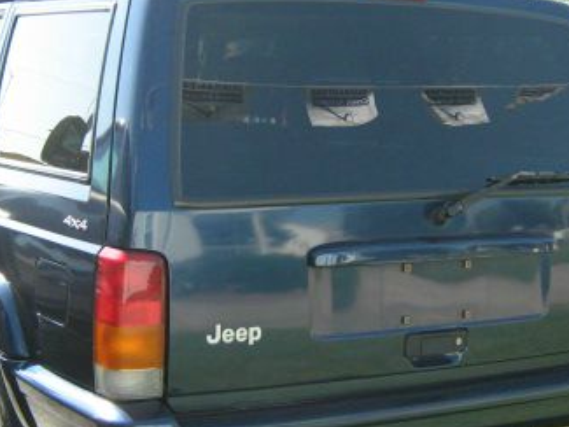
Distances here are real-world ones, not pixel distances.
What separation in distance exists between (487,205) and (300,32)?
0.77 m

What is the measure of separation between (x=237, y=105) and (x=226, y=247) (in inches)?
15.7

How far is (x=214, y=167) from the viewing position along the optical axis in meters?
2.99

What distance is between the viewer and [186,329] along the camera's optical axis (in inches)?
115

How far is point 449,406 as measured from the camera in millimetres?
3263

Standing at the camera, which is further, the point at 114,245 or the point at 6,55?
the point at 6,55

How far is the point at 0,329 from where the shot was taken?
130 inches

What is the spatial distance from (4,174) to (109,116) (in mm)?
712

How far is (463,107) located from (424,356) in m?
0.77

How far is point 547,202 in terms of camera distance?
3.51 m

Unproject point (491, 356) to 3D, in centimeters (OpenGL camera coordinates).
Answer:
(62, -43, -340)

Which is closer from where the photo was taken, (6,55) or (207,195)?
(207,195)

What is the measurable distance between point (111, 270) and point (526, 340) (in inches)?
52.8

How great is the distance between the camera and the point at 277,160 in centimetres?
309

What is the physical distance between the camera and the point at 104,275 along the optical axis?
2900mm

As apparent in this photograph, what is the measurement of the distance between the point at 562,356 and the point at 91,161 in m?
1.60

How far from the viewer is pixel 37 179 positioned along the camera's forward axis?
336cm

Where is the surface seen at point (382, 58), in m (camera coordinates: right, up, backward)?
(0.29, 0.46, -3.35)

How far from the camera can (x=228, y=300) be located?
117 inches

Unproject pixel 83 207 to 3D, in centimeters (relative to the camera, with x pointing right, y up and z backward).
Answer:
(-55, 2, -306)

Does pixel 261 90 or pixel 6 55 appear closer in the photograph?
pixel 261 90
